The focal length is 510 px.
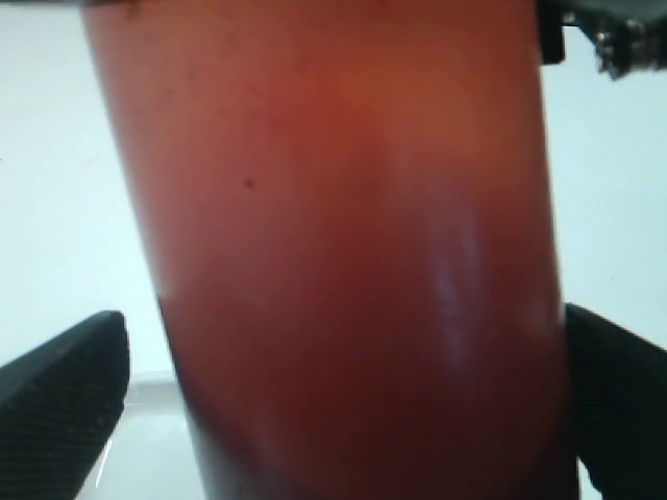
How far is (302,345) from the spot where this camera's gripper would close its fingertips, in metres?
0.043

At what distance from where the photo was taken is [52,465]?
0.300 feet

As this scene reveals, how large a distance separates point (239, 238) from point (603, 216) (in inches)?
14.04

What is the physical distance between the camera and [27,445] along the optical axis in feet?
0.276

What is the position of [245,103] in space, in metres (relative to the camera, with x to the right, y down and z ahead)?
(-0.012, -0.017, 0.072)

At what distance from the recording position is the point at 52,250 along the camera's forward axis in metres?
0.343

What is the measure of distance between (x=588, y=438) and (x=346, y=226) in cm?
7.1

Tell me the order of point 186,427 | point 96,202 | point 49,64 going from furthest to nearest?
point 49,64, point 96,202, point 186,427

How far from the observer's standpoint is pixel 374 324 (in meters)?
0.078

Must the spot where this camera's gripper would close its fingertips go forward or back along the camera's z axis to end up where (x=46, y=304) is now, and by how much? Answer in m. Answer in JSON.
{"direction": "forward", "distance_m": 0.195}

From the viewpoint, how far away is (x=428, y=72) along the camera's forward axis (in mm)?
73

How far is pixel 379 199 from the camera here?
7.5 centimetres

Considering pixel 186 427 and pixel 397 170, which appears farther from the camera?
pixel 186 427

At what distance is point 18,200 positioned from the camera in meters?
0.372

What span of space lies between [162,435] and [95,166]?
22.3 cm

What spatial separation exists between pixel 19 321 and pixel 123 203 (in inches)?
4.04

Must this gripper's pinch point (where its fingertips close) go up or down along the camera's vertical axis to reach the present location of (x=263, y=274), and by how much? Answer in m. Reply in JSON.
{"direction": "up", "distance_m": 0.025}

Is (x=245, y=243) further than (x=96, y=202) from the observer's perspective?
No

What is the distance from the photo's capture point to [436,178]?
0.248ft

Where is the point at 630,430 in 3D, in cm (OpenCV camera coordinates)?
(5.3, 3.6, 9.2)

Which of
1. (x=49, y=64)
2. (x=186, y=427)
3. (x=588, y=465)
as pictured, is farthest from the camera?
(x=49, y=64)

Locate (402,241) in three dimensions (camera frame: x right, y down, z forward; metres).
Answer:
(0.011, 0.002, 0.076)

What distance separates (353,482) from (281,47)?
68 mm

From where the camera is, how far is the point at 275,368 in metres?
0.081

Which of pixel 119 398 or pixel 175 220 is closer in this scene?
pixel 175 220

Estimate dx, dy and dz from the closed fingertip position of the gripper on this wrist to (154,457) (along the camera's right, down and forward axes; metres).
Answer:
(-0.089, 0.082, 0.136)
